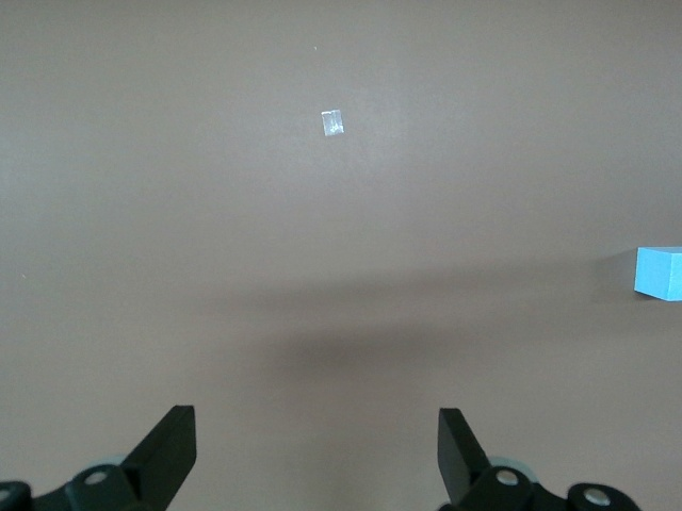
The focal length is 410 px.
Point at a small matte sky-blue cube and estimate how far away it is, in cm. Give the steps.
Position in the image: (659, 263)
Endpoints: (658, 247), (658, 297)
Span in pixels = 297 - 247 = 50 px
True span ≈ 6.3 cm
Distance from the camera = focal length · true span / span in pixels = 410 · 6.3 / 50 = 51.7 cm
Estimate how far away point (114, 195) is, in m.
0.552
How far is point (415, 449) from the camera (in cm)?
60.2
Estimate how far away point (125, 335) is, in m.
0.585
